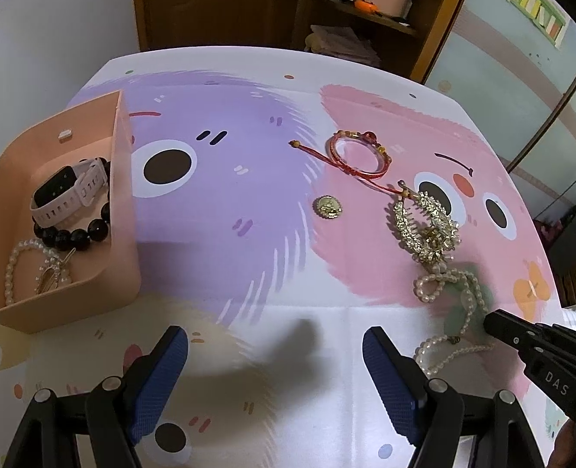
Q1. Estimate the distance between the camera and the spot at pixel x=98, y=151. (in centimeters) Format: JSON
A1. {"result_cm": 19}

Q2. Depth reading at the spot at pixel x=191, y=108 (centimeters)? Format: JSON
A2. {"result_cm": 24}

Q3. Estimate the distance between the camera and the spot at pixel x=77, y=285. (in centimeters) Format: JSON
A3. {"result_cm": 9}

